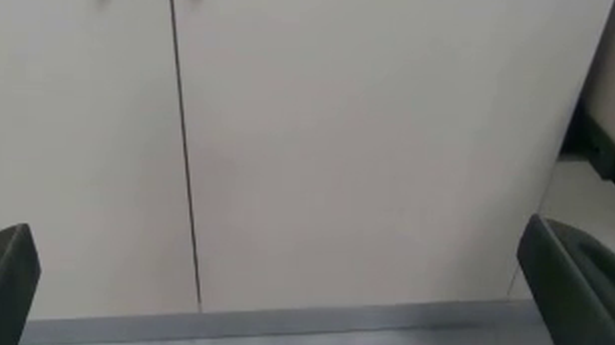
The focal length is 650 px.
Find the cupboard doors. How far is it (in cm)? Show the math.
Location: (194, 84)
Opposite edges: (184, 106), (572, 106)
Span in the image = 572 − 184 = 388 px
Actual span ≈ 41.4 cm
Distance = focal length × actual span ÷ span in the image = 650 × 41.4 ÷ 388 = 69.4 cm
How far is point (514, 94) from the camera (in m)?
0.679
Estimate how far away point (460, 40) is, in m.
0.631
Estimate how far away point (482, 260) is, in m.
0.856
